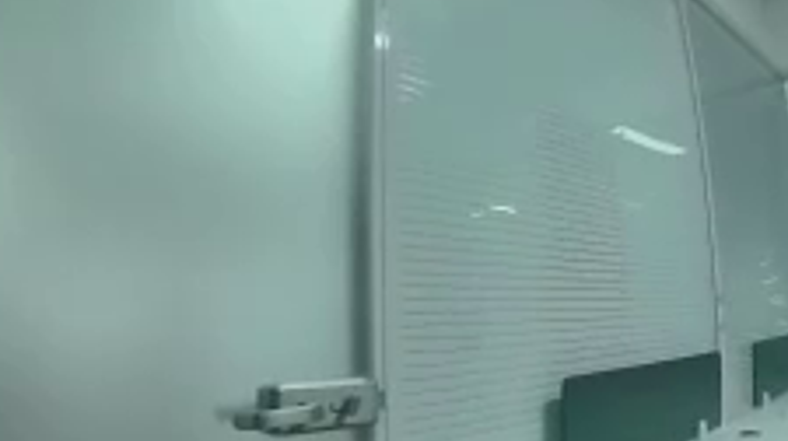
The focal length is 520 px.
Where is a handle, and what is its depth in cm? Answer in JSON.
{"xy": [302, 404], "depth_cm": 68.0}
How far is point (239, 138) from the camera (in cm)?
70.1
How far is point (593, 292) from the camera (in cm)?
117.5
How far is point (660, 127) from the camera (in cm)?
146.2
